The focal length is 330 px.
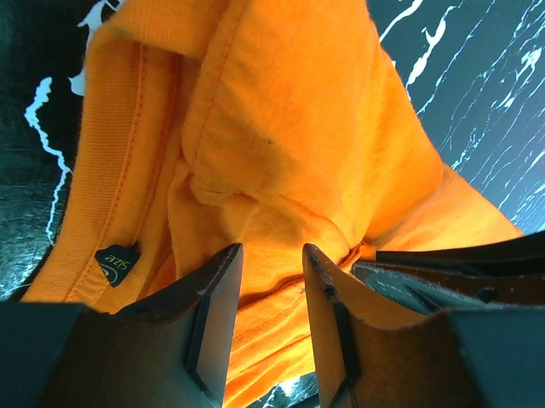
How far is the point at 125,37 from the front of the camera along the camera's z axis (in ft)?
0.273

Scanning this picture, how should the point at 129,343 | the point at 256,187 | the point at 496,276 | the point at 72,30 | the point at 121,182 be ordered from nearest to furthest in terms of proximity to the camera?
the point at 129,343 → the point at 72,30 → the point at 121,182 → the point at 256,187 → the point at 496,276

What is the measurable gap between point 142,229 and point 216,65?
0.204 ft

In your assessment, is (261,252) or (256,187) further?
(261,252)

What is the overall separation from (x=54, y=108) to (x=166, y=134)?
32mm

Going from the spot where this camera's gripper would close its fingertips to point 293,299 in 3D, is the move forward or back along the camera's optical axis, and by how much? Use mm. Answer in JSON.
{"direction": "forward", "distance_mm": 41}

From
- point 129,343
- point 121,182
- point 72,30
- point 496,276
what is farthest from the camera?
point 496,276

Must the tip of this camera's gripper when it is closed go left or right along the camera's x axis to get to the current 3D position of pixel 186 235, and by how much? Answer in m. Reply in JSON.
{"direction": "left", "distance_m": 0.030}

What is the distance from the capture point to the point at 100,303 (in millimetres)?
122

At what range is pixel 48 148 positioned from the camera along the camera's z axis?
0.087 metres

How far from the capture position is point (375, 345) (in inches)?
1.89

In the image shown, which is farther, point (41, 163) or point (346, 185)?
point (346, 185)

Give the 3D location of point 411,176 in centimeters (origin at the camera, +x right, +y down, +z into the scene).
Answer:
(8.5, -1.9, 20.4)

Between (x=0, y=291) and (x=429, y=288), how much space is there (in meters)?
0.185

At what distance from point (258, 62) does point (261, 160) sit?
33 millimetres

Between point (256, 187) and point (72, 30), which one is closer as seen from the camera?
point (72, 30)

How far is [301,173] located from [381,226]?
4.27 inches

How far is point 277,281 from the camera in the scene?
17.7cm

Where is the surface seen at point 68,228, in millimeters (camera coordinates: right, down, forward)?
(-63, 6, 101)

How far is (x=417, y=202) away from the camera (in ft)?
0.752

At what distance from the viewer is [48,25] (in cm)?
7.3

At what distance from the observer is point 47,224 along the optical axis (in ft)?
0.323

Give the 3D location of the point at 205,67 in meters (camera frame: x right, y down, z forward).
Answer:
(-0.020, -0.040, 0.096)

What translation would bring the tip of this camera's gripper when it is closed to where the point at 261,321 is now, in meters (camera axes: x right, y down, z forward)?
(-0.005, 0.044, 0.034)

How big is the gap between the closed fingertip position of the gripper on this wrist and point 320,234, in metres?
0.032

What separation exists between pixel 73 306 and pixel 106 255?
0.285 feet

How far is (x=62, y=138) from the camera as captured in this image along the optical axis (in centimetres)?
8.8
